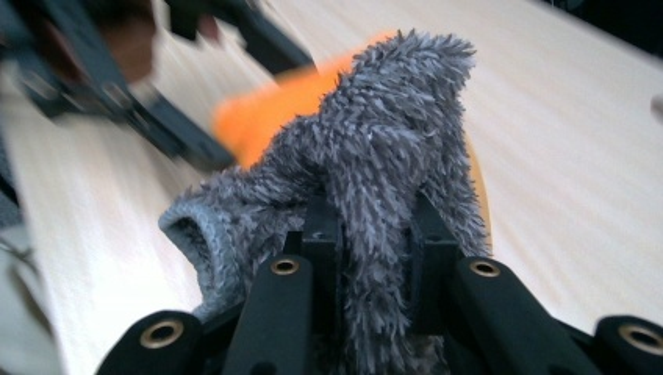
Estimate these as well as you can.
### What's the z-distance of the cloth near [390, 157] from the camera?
8 centimetres

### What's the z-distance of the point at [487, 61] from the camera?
36 centimetres

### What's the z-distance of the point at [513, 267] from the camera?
21 centimetres

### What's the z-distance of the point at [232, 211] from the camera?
10 centimetres

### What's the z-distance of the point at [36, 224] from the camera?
20 centimetres

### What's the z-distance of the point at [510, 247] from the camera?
22 centimetres

